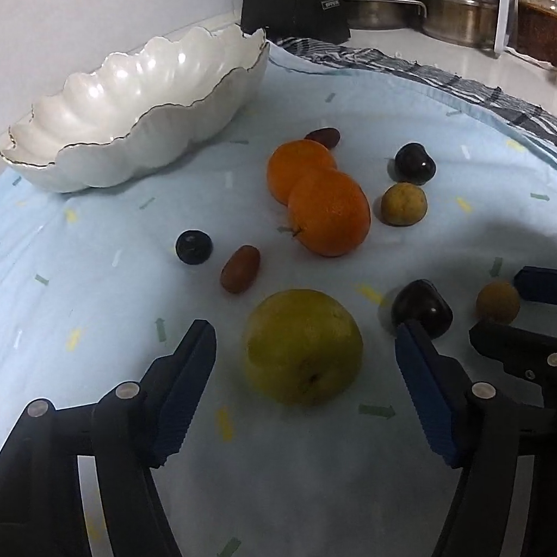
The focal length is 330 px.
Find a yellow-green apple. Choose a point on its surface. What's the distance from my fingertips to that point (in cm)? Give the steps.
Where the fingertips would meet: pixel (305, 325), depth ~ 13.1 cm
Yellow-green apple: pixel (303, 346), depth ~ 11.0 cm
Ahead = object depth - fingertip depth = 11.0 - 13.1 = -2.1 cm
Right of the fingertips ~ -0.1 cm
Down from the fingertips ~ 0.2 cm
Straight-line distance = sqrt(ahead**2 + right**2 + down**2) = sqrt((-2.1)**2 + (-0.1)**2 + 0.2**2) = 2.1 cm
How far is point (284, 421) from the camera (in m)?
0.126
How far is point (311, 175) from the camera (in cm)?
17.1
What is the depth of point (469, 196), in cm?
20.5
